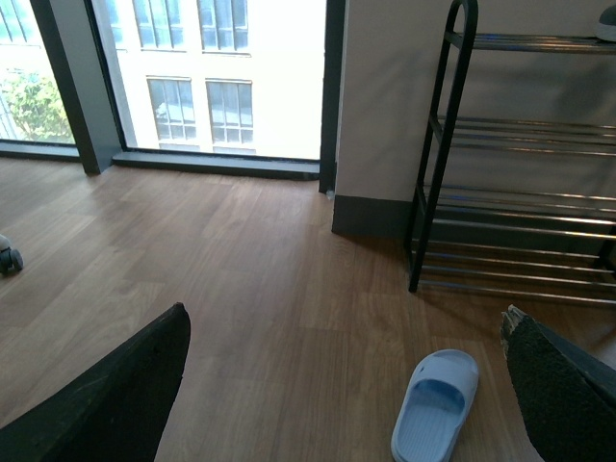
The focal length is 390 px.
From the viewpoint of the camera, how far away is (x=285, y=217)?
1.119 meters

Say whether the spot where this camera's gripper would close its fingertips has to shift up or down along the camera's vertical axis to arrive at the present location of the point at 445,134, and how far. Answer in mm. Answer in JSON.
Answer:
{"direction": "up", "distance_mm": 191}

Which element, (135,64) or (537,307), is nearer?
(537,307)

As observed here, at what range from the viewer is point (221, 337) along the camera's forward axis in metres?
0.723

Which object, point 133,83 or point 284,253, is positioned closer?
point 284,253

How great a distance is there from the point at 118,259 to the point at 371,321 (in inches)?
24.12

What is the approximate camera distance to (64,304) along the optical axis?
0.794m

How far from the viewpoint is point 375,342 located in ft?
2.377

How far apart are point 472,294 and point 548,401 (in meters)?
0.839

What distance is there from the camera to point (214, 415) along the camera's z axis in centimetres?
59.6

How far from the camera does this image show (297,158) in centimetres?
151.5

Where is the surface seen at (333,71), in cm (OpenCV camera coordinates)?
(7.4, -47.6, 110.7)

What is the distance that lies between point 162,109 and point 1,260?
2.891ft

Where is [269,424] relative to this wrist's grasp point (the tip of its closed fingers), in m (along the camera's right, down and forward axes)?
(-0.069, 0.269, 0.486)

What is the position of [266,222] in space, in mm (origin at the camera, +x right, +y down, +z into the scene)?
(-118, -38, 1087)

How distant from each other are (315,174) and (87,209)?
72.4 centimetres

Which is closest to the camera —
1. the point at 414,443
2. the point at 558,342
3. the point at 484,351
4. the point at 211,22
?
the point at 558,342

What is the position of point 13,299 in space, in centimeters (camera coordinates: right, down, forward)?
(-62.1, 13.4, 80.3)

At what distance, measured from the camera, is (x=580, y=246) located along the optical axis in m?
0.972

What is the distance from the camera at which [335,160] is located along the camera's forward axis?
1234 mm

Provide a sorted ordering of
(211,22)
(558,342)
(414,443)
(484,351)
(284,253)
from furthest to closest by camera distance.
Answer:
(211,22)
(284,253)
(484,351)
(414,443)
(558,342)

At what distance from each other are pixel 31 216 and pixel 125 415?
125.2 centimetres

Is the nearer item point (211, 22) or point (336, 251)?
point (336, 251)

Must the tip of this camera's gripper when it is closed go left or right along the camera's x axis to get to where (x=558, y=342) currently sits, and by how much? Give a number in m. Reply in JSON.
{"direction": "right", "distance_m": 0.045}

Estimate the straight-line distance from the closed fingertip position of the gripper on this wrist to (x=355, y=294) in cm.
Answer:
75.0

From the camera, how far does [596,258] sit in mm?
974

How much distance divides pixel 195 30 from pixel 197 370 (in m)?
1.212
